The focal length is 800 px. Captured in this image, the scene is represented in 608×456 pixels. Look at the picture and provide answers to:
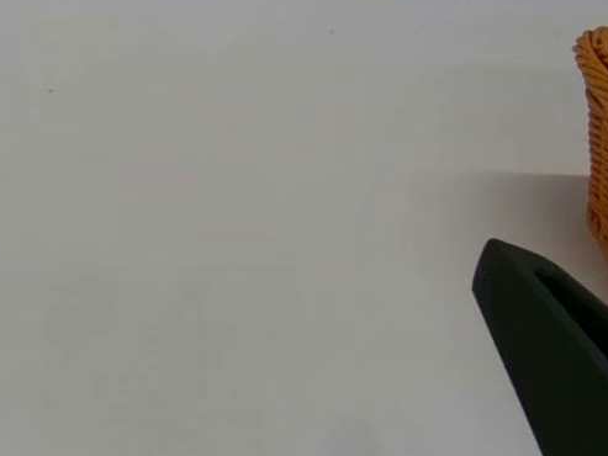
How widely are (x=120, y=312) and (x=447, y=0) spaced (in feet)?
1.407

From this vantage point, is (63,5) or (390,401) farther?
(63,5)

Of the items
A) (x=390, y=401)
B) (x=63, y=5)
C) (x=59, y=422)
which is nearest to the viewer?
(x=59, y=422)

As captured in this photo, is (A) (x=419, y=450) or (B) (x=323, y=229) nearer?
(A) (x=419, y=450)

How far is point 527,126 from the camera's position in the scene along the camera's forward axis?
55.3 cm

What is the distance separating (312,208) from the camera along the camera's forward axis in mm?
451

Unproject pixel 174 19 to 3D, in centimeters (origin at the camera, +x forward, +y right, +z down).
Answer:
(59.4, -9.7, -15.4)

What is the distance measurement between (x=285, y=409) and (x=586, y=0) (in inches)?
19.93

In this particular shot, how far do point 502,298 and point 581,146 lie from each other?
44.6 centimetres

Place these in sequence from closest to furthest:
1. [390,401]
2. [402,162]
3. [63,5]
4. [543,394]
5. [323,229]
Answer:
[543,394] < [390,401] < [323,229] < [402,162] < [63,5]

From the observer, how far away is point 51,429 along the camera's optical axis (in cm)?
30.9

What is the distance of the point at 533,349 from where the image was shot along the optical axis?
11.5 centimetres

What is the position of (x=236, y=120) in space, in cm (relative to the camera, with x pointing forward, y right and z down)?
(50.7, -4.4, -6.7)

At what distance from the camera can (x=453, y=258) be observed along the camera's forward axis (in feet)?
1.442

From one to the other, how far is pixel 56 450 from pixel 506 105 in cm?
38.7

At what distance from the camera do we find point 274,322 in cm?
37.9

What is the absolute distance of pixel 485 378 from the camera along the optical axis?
377mm

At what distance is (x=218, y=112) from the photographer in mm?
509

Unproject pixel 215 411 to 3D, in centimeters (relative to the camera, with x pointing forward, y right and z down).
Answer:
(33.3, -3.8, 7.8)

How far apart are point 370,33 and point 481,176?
0.173m

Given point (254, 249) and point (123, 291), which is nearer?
point (123, 291)

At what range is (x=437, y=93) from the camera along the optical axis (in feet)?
1.859
